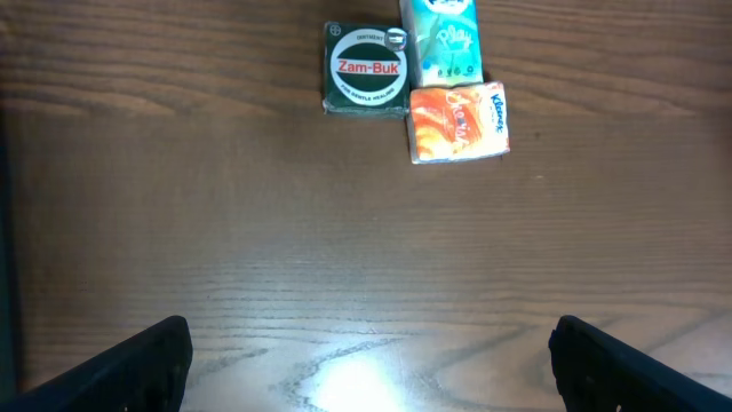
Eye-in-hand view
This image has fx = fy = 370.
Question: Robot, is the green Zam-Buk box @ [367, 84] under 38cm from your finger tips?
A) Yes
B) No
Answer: A)

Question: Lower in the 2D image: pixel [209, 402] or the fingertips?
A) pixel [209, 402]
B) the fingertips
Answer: A)

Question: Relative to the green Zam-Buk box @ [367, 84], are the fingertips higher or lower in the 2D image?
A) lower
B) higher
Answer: A)

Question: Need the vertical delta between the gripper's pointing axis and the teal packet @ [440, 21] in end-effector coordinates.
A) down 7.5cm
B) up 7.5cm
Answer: B)

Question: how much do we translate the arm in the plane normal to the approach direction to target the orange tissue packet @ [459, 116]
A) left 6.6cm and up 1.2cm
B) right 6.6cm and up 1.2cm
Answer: B)

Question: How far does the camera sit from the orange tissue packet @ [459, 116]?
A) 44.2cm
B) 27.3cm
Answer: B)

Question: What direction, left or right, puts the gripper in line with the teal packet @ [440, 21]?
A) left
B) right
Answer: B)

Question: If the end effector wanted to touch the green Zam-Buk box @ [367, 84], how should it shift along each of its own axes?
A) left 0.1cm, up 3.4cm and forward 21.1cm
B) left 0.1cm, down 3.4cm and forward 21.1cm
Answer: A)

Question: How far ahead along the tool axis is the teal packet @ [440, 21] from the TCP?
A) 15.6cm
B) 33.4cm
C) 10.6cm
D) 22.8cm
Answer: D)

